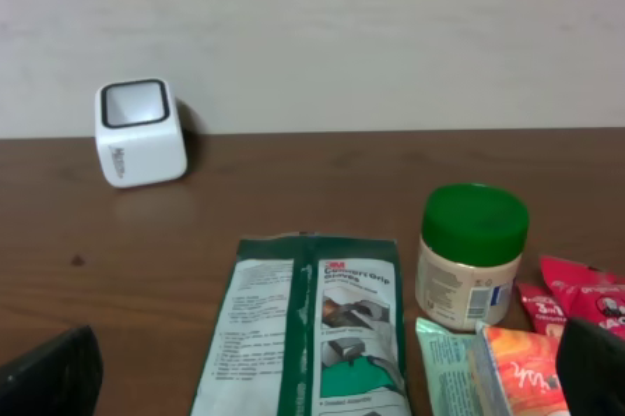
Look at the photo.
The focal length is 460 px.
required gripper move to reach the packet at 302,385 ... 1.2 centimeters left, 13.8 centimeters down, 12.2 centimeters forward.
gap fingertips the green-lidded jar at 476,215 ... 21.9 centimeters.
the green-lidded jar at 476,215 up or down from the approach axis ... Down.
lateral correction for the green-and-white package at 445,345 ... Right.
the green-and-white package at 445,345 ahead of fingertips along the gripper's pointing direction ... 14.4 centimeters.
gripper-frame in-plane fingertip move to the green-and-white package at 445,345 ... 7.5 centimeters right, 12.7 centimeters down.
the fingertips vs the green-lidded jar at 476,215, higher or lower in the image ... Lower.
